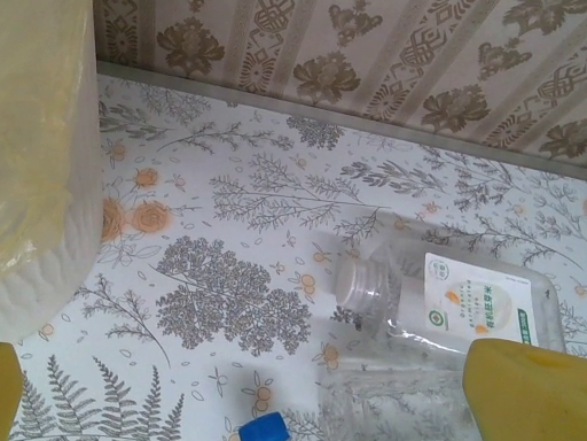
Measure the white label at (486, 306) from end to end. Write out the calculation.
Real size ≈ 8.5 cm
Endpoints: (425, 289), (533, 319)
Size in pixels = √((533 − 425)² + (319 − 289)²) = 112 px
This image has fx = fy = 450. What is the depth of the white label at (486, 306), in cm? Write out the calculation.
Distance from the camera = focal length × real size ÷ size in pixels = 450 × 8.5 ÷ 112 = 34.2 cm
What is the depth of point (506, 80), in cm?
42.6
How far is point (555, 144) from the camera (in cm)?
48.9
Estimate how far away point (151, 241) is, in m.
0.367
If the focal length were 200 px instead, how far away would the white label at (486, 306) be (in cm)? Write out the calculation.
Distance from the camera = focal length × real size ÷ size in pixels = 200 × 8.5 ÷ 112 = 15.2 cm
